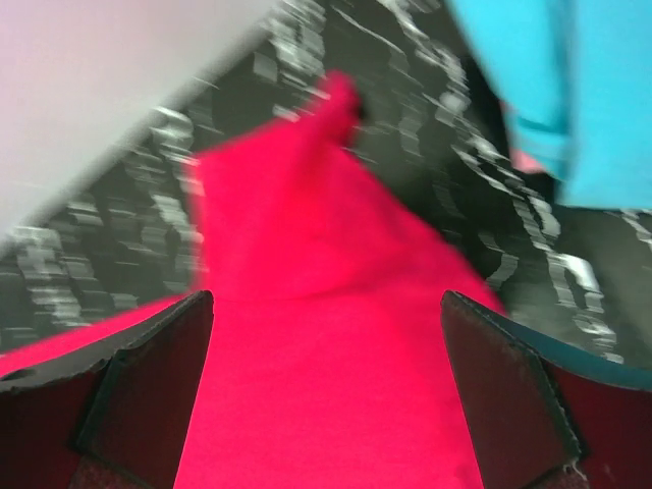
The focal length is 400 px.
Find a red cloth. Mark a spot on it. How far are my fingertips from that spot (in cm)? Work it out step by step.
Where the fingertips would meet: pixel (325, 301), depth ~ 14.9 cm
Red cloth: pixel (327, 387), depth ~ 31.2 cm
Ahead = object depth - fingertip depth = 31.2 - 14.9 = 16.3 cm
Right of the fingertips ~ 0.0 cm
Down from the fingertips ~ 8.9 cm
Total distance = sqrt(ahead**2 + right**2 + down**2) = sqrt(16.3**2 + 0.0**2 + 8.9**2) = 18.6 cm
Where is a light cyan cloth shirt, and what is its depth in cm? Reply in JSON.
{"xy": [566, 61], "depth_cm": 19.4}
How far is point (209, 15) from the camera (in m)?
0.291
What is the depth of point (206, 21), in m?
0.295
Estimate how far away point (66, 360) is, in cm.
8.5
